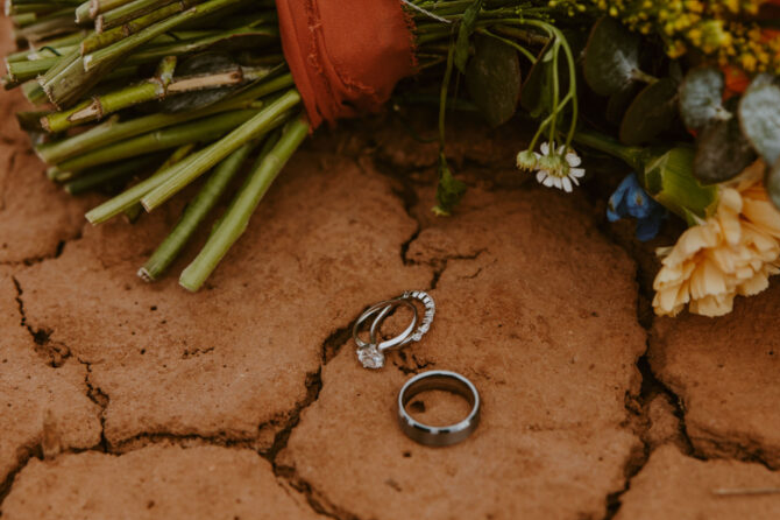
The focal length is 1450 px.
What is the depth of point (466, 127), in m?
0.50
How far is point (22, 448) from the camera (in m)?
0.42
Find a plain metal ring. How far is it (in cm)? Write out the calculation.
Position in the image: (451, 428)
Opposite edges: (397, 415), (479, 400)
Size in the image = √((479 - 397)² + (415 - 400)²) = 83 px
Actual size ≈ 2.3 cm
Depth = focal length × actual size / size in the image = 1450 × 2.3 / 83 = 40.2 cm
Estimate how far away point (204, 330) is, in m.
0.44
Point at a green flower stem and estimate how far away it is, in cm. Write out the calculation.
Position in the image: (156, 120)
Opposite edges: (40, 156), (290, 83)
Size in the image = √((290 - 40)² + (156 - 83)²) = 260 px
Actual size ≈ 8.3 cm
Depth = focal length × actual size / size in the image = 1450 × 8.3 / 260 = 46.3 cm
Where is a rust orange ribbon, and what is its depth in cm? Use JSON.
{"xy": [333, 1], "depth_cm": 44.7}
